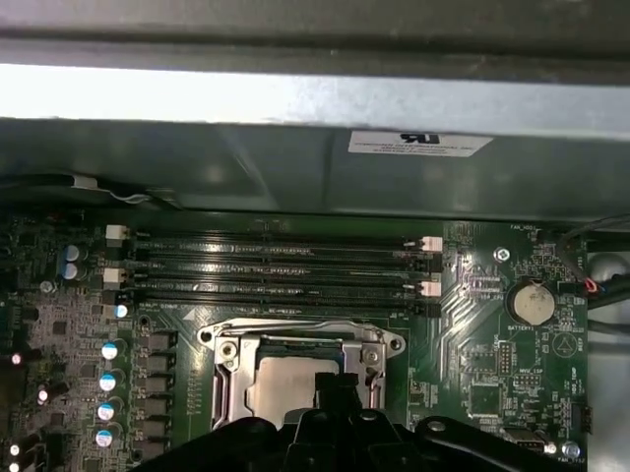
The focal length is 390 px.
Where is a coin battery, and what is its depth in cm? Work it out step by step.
Pixel: (532, 303)
Edges: (525, 323), (536, 279)
Span in pixels = sqrt((536 - 525)^2 + (323 - 279)^2) = 45 px
True span ≈ 2.2 cm
Distance from the camera = focal length * true span / span in pixels = 390 * 2.2 / 45 = 19.1 cm
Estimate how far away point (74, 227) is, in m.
0.198
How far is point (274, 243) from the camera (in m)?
0.195
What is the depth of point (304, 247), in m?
0.194
